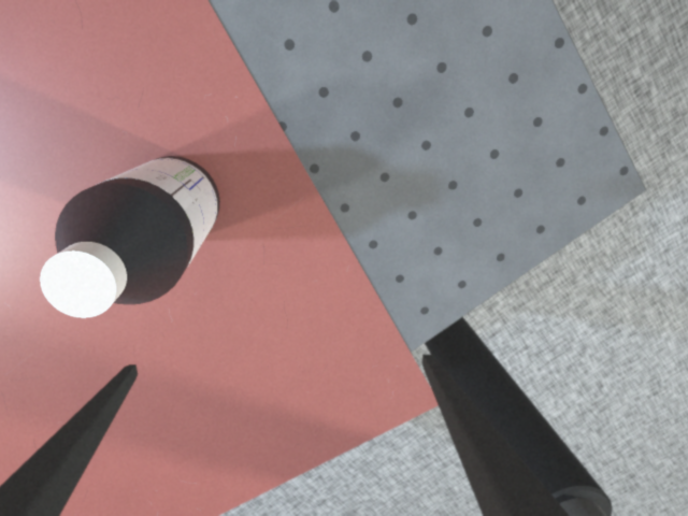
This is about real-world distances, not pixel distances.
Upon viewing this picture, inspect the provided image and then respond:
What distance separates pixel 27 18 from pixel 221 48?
0.128 meters

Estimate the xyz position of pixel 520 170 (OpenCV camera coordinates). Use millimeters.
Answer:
(143, -71, 364)

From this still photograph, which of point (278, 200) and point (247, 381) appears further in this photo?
point (247, 381)

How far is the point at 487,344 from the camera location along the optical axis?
1.210m

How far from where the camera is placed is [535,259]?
39.2cm

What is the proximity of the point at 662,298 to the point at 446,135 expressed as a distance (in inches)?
46.75

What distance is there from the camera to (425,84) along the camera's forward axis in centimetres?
33.2

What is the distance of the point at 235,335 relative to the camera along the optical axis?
382mm

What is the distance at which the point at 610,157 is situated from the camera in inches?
14.52

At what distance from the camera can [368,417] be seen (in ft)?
1.402

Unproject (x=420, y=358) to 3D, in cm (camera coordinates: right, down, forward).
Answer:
(20.6, 27.2, 120.1)

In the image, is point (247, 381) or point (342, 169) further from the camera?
point (247, 381)

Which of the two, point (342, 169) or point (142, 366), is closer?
point (342, 169)

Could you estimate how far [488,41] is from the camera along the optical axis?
32.8 centimetres

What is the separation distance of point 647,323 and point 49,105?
1.431 m

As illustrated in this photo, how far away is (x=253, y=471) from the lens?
0.434 metres

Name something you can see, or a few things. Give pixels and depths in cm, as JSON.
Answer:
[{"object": "bottle", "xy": [130, 237], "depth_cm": 20.1}]

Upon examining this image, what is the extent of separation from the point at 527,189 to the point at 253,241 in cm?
22.9
